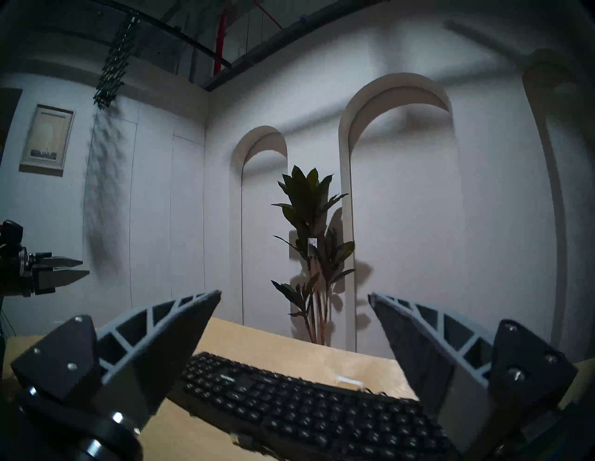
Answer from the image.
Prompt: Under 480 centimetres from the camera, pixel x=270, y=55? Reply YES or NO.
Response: YES.

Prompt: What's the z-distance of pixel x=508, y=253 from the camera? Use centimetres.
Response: 109.3 centimetres.

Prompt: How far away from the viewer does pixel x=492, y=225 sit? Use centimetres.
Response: 115.4 centimetres.

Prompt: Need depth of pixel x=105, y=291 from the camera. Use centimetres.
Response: 180.4 centimetres.

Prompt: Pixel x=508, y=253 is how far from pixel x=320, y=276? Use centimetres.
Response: 120.6 centimetres.

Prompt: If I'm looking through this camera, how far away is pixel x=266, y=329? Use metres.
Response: 2.324 metres.

